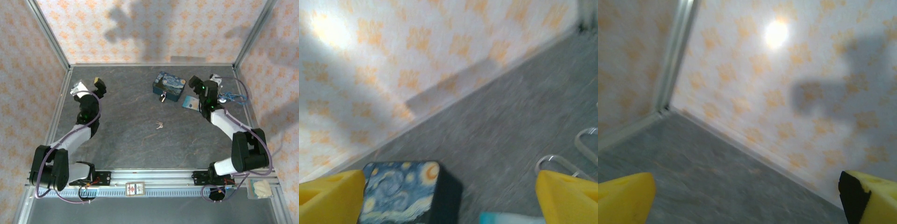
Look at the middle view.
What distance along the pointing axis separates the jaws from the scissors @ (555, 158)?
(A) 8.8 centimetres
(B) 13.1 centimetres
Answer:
(B) 13.1 centimetres
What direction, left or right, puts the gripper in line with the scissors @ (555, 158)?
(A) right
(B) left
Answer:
(A) right
